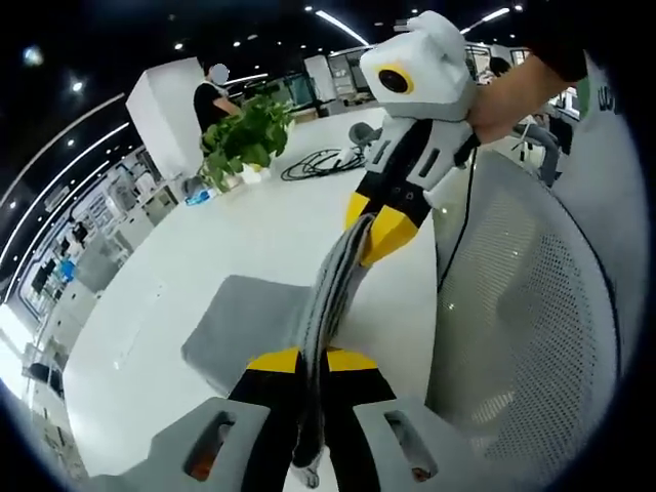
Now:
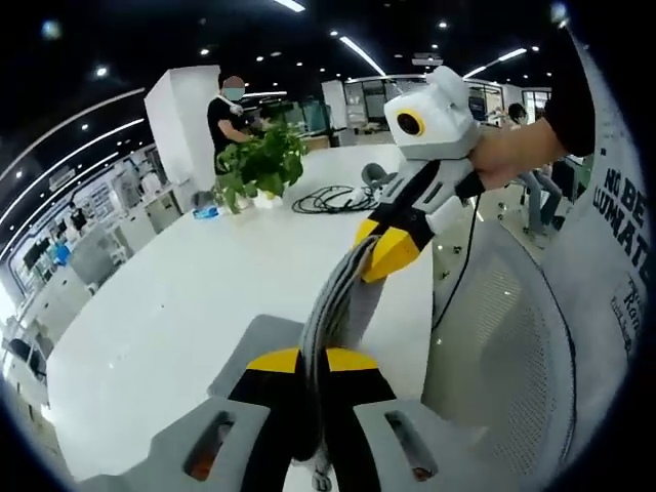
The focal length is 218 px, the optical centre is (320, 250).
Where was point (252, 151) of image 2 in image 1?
[232, 126]
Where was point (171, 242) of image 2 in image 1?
[166, 232]
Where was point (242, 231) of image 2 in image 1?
[232, 208]
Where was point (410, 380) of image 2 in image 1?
[417, 344]
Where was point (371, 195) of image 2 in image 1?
[361, 154]
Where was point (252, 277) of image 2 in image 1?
[242, 250]
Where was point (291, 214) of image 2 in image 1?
[280, 183]
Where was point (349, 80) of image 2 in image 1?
[332, 54]
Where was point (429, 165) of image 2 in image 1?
moved
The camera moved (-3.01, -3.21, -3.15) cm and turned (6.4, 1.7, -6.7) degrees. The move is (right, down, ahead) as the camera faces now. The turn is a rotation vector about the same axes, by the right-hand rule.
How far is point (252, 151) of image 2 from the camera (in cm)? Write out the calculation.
In image 1: (232, 126)
Lens distortion: too large to triangulate
Depth by eye ≈ 63.7 cm
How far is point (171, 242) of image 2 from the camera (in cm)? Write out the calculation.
In image 1: (166, 232)
Lens distortion: too large to triangulate
Depth by eye ≈ 76.8 cm
